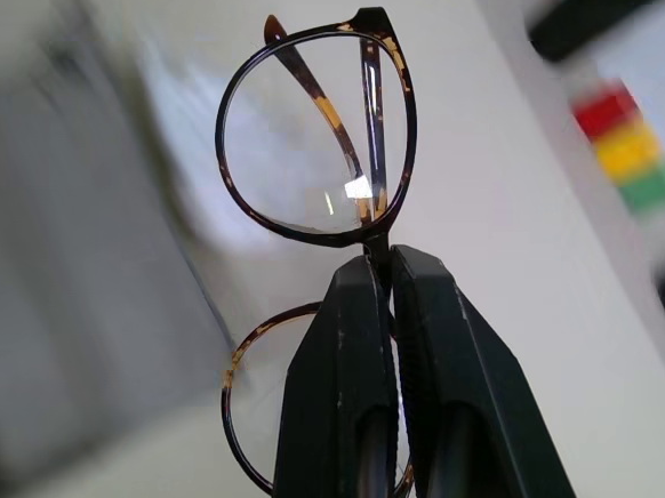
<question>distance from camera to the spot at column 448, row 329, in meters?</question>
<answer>0.068</answer>
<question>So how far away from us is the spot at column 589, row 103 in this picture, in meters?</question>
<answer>0.448</answer>
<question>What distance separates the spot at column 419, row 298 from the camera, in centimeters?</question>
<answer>7.3</answer>
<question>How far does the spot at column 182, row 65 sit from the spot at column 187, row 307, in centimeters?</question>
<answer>12.4</answer>
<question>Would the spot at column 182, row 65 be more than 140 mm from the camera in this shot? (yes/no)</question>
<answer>Yes</answer>
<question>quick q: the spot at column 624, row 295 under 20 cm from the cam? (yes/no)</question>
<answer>No</answer>
